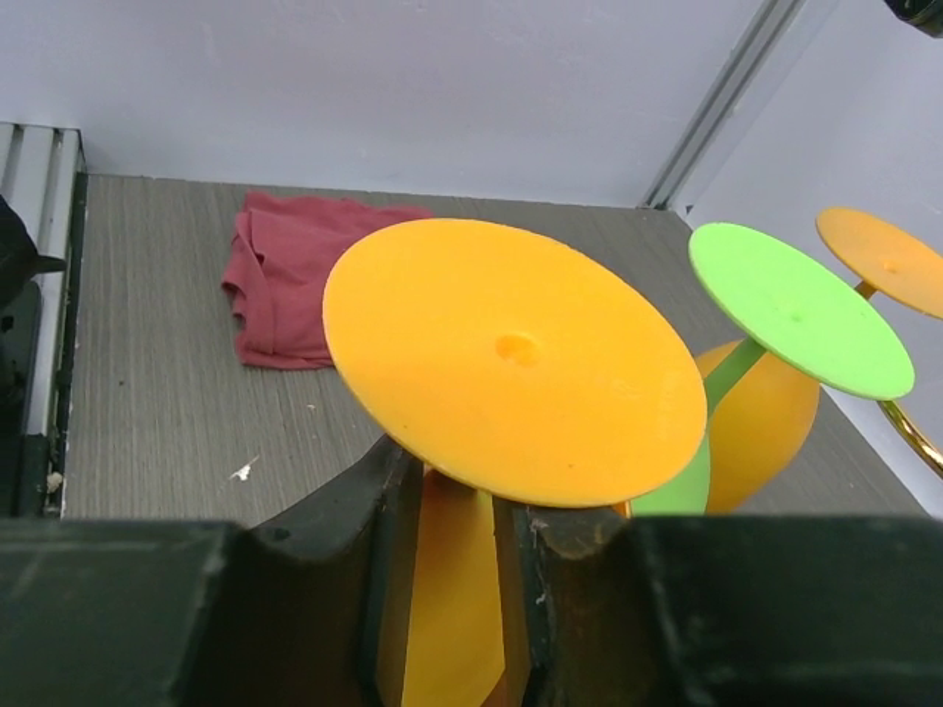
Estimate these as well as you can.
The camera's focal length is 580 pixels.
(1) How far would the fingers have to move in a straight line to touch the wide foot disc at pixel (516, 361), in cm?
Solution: About 4.8 centimeters
